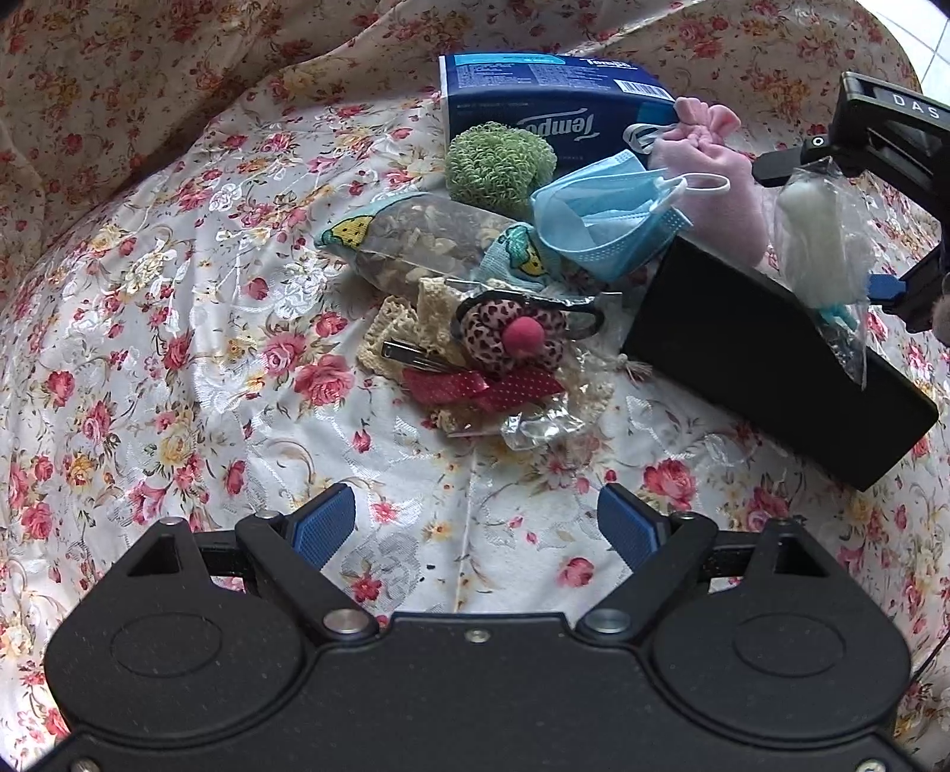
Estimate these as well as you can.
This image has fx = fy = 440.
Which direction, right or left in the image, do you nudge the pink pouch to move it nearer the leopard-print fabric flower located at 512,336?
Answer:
Left
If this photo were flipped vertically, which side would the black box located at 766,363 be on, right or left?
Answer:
Right
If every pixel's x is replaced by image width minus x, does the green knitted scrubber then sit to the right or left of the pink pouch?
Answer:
Right
